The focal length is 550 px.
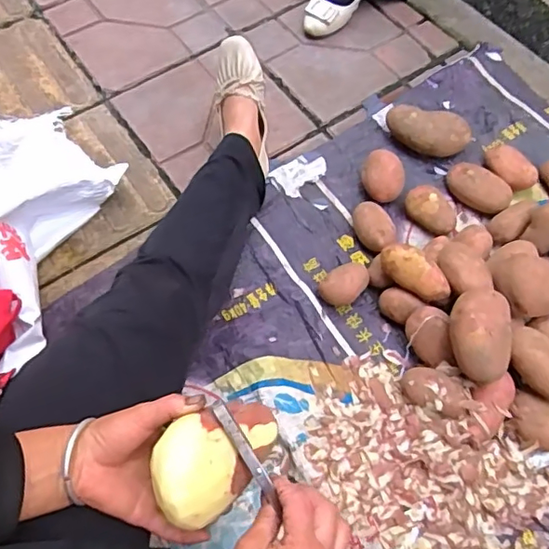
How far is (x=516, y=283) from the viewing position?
783 millimetres

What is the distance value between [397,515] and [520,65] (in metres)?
0.89

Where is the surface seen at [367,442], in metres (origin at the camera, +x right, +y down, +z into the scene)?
(0.131, 0.238, 0.774)

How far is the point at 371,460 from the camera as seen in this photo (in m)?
0.76

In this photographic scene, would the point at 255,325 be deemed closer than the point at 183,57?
Yes

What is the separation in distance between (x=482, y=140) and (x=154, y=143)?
2.005 feet

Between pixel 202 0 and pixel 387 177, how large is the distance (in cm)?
60.3

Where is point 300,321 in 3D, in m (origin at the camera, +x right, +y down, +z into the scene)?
(0.040, 0.074, 0.858)

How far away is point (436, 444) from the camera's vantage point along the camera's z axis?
0.77 m

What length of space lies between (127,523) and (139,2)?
1083 millimetres

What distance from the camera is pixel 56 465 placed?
1.412ft

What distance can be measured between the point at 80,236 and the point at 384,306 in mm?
519

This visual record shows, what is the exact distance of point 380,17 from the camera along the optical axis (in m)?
1.16

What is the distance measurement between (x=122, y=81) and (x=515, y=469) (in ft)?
3.17

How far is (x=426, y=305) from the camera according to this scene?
0.81 m

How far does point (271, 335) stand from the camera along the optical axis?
0.85m

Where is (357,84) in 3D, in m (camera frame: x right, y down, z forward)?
(0.165, -0.377, 1.081)

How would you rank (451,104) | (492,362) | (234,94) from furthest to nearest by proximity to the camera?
(451,104) → (234,94) → (492,362)

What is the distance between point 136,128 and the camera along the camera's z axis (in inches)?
41.03

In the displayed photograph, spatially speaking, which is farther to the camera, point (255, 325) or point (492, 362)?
point (255, 325)

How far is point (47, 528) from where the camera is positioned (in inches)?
16.69

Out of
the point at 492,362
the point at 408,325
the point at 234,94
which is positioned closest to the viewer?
the point at 492,362

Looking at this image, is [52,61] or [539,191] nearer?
[539,191]
